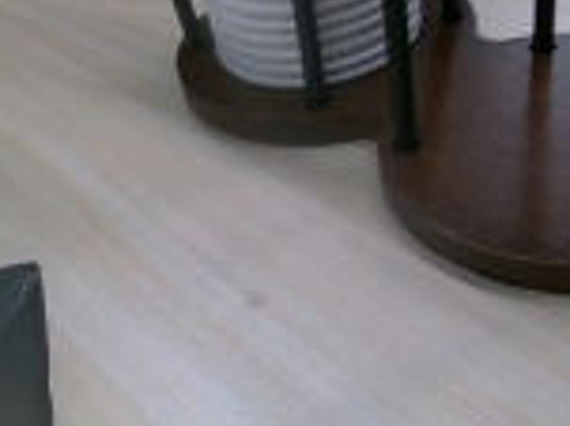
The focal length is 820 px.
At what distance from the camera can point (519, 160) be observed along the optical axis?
227mm

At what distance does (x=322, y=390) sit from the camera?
0.192m

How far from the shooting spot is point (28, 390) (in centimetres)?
9.1

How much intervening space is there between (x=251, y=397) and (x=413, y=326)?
4.4cm

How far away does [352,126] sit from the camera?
259 mm

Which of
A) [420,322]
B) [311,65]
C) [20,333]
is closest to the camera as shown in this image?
[20,333]

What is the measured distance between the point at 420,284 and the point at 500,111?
0.065m

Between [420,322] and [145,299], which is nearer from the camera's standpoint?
[420,322]

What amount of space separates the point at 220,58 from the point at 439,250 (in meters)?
0.116

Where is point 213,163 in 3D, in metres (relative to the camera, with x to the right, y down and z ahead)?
(-0.023, -0.016, 0.267)

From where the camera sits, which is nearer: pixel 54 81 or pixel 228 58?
pixel 228 58

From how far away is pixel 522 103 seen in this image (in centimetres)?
24.7

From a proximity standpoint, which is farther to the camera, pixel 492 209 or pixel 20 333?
pixel 492 209

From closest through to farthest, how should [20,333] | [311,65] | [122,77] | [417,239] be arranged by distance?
[20,333], [417,239], [311,65], [122,77]

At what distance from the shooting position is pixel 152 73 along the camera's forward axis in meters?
0.320

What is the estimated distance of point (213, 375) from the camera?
20.1 centimetres

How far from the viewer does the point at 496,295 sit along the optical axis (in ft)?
0.672

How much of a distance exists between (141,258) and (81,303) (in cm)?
2.2

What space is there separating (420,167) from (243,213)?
0.177ft

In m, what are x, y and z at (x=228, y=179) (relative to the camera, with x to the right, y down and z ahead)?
(-0.018, -0.010, 0.260)

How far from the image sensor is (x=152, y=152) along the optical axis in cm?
27.8

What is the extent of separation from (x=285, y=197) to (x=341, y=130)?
30mm

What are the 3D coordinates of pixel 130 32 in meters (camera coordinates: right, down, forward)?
(-0.066, -0.076, 0.351)
